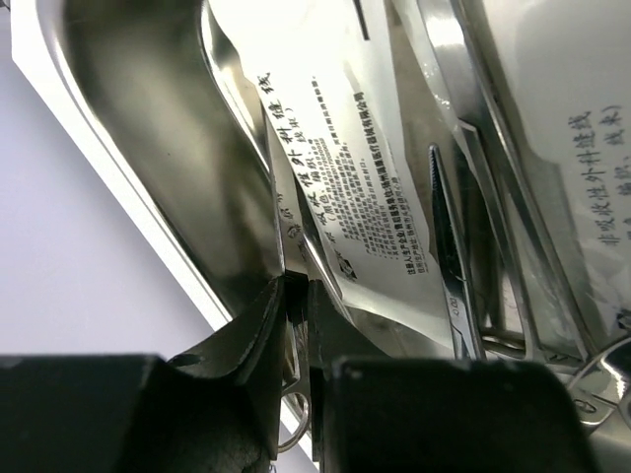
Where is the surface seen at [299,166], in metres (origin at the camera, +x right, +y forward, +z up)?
(-0.004, 0.117, 0.023)

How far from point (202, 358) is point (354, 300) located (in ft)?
0.27

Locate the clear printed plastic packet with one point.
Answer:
(345, 168)

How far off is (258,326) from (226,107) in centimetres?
8.3

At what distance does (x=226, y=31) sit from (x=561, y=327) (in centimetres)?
11.6

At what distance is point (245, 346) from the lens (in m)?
0.08

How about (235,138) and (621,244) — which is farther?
(235,138)

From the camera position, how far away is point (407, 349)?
16.1 centimetres

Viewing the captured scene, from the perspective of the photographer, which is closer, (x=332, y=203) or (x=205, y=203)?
(x=332, y=203)

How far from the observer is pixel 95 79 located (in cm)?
11.4

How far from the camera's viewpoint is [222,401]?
0.05 m

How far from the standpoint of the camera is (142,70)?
0.12 meters

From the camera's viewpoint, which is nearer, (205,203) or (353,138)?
(353,138)

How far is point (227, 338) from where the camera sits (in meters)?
0.09

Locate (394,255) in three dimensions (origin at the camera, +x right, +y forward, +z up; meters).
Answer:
(0.024, 0.113, -0.004)

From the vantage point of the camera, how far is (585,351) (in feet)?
0.30

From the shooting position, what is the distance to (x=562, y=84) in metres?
0.06

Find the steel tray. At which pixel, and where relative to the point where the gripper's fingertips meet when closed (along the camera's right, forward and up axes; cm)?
(128,108), offset (-5.4, -2.6, 5.9)

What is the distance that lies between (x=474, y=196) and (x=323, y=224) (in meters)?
0.05
